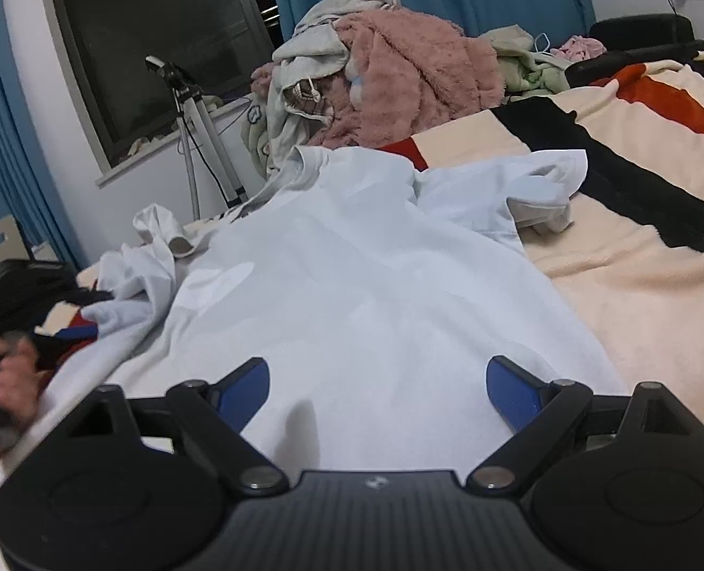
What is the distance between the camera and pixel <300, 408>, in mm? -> I'd say 186 millimetres.
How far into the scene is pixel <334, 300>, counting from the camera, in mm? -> 257 millimetres from the camera.
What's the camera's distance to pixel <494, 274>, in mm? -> It's 208 millimetres away.
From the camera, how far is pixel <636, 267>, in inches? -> Depth: 7.6 inches.
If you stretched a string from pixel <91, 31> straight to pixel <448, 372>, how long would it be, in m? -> Just about 2.055 metres.
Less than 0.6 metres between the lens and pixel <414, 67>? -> Nope
